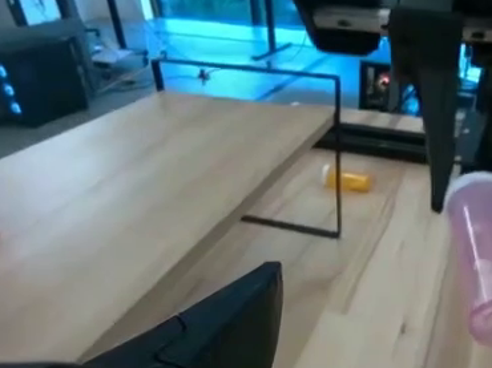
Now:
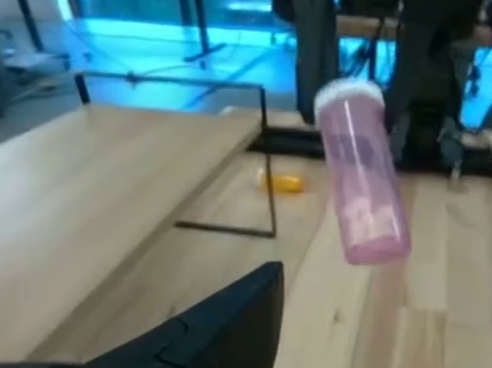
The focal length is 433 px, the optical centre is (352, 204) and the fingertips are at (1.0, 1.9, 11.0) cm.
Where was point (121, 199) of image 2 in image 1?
[189, 187]
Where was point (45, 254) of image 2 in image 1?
[108, 240]
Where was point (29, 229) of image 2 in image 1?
[95, 212]
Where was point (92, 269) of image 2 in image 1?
[155, 259]
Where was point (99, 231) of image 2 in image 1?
[164, 219]
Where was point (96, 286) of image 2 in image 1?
[157, 279]
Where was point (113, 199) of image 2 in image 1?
[181, 187]
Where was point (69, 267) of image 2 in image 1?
[132, 256]
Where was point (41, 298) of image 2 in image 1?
[101, 287]
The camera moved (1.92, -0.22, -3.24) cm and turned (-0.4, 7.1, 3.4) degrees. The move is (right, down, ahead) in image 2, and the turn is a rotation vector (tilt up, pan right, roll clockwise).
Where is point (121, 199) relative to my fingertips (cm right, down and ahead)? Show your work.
Match in image 1: (189, 187)
Lens distortion: small
Without the rotation = (189, 187) rotated by (0.4, -7.1, -3.4) degrees = (124, 195)
Parallax in y = 195 - 199 = -4 px, too small to triangulate
Estimated depth: about 29.8 cm
Right of the camera: about -16.1 cm
Down from the camera: about -0.3 cm
From the fingertips = (right, down, depth) - fingertips = (-16.1, -0.3, 29.8) - (1.0, 1.9, 11.0) = (-17.1, -2.2, 18.8) cm
If I closed now, would that point be between the fingertips? no
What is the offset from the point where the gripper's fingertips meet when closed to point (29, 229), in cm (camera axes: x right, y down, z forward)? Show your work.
Match in image 1: (95, 212)
Lens distortion: small, but the shift is too small to rely on once the turn is undone
Estimated depth: about 26.5 cm
Right of the camera: about -20.1 cm
Down from the camera: about 1.5 cm
From the fingertips = (right, down, depth) - fingertips = (-20.1, 1.5, 26.5) - (1.0, 1.9, 11.0) = (-21.1, -0.4, 15.5) cm
If I closed now, would that point be between the fingertips? no
